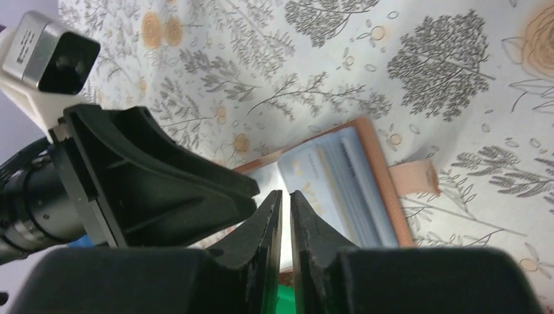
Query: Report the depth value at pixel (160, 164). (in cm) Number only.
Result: 18.6
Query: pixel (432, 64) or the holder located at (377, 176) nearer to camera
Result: pixel (432, 64)
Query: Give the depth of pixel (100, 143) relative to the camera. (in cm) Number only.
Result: 18.0
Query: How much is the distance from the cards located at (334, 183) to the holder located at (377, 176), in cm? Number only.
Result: 3.5
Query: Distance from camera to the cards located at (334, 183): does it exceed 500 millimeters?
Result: No
